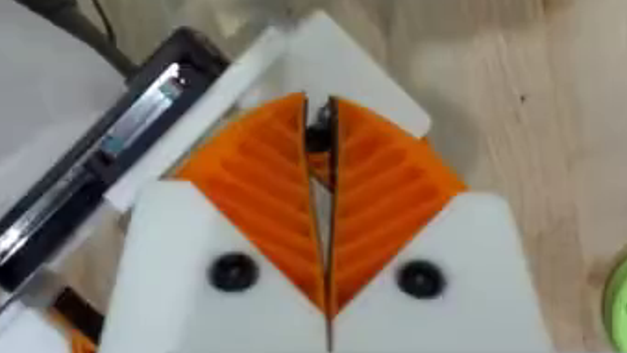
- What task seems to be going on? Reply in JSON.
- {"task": "gripper working close to a white object on a wooden surface", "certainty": "low"}
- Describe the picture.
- A wrist-camera view shows a white gripper with ribbed orange fingers nearly closed over a light wooden surface, with a black and silver device and white pieces at the left and part of a green object at the right edge.
- How far apart, point to point, are the point at 459,302 and the point located at 343,60?
- 110 millimetres
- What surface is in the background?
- A light wooden surface
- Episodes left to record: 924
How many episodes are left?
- There are 924 episodes left to record.
